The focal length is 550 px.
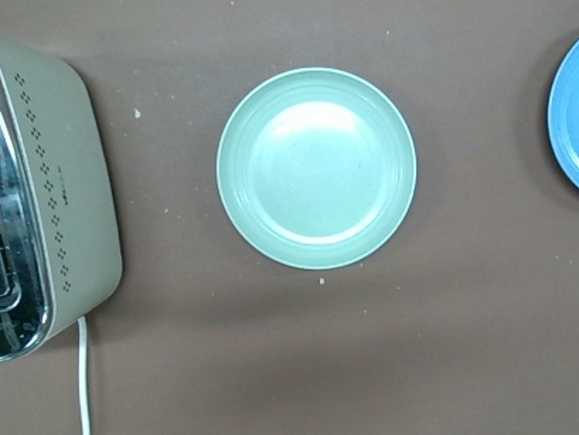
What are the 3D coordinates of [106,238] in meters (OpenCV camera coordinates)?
(-0.174, 0.021, 0.543)

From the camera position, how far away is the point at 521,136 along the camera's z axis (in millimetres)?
564

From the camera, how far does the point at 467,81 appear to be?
1.841 feet

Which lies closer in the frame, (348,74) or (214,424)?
(348,74)

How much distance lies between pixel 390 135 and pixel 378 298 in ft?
0.572

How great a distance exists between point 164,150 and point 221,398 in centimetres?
27.6

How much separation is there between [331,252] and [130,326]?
23.2 centimetres

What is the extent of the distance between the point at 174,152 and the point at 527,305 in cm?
41.4

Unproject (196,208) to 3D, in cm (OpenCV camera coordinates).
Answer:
(-9.6, -0.8, 58.6)

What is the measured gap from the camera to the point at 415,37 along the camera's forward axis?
55.9 centimetres

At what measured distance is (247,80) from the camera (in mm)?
570

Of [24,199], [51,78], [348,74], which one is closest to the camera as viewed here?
[24,199]

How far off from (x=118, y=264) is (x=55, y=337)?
11.9 cm

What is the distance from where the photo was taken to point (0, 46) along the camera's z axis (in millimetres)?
425

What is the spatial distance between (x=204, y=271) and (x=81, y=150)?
171mm

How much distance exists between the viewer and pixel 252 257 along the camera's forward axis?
0.590m

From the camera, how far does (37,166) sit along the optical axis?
1.400ft

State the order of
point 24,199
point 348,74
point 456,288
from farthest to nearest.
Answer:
point 456,288 > point 348,74 > point 24,199

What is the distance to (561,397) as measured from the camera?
59.4 centimetres

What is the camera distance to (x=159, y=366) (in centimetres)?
60.6

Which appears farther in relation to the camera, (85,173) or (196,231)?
(196,231)

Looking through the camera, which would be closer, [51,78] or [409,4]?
[51,78]

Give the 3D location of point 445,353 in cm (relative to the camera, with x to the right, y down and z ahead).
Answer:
(17.5, 15.2, 59.3)
